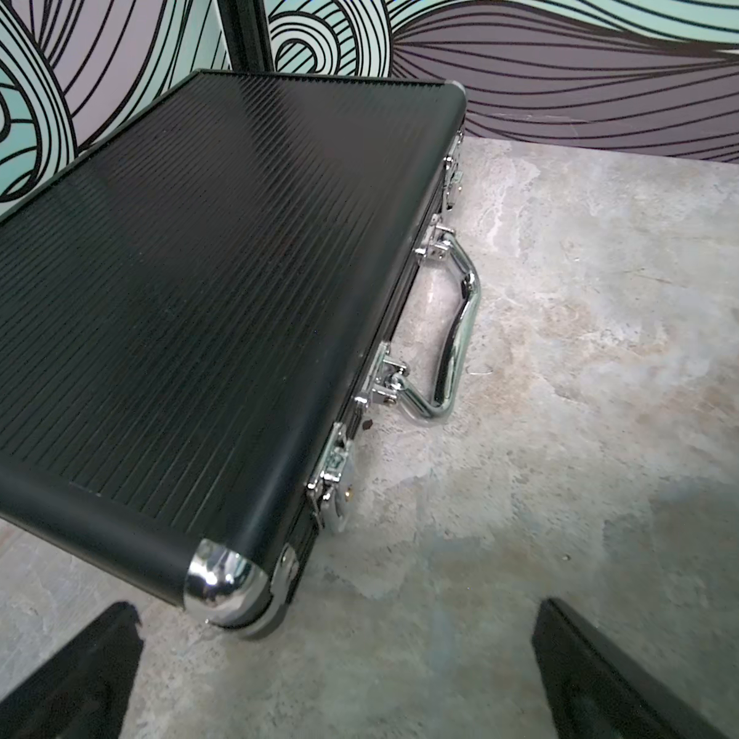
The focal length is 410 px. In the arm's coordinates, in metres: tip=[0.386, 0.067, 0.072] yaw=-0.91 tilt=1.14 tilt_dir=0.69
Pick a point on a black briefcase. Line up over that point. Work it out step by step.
Black briefcase: pixel (149, 288)
Going straight down, the gripper lands at: (351, 646)
Gap right in the image ≈ -0.076 m
Gap up in the image ≈ 0.110 m
Image right, in the arm's axes = (cos(yaw), sin(yaw)) = (cos(-0.91), sin(-0.91)) = (0.614, -0.790)
Image up, in the arm's axes = (-sin(yaw), cos(yaw)) = (0.790, 0.614)
Move = gap right × image right + gap up × image up = -0.076 × (0.614, -0.790) + 0.110 × (0.790, 0.614) = (0.040, 0.128) m
New position = tip + move = (0.386, 0.067) + (0.040, 0.128) = (0.426, 0.195) m
Length of the move = √(0.040² + 0.128²) = 0.134 m
Already lined up (within 0.02 m)? 0.134 ≥ 0.02, so no
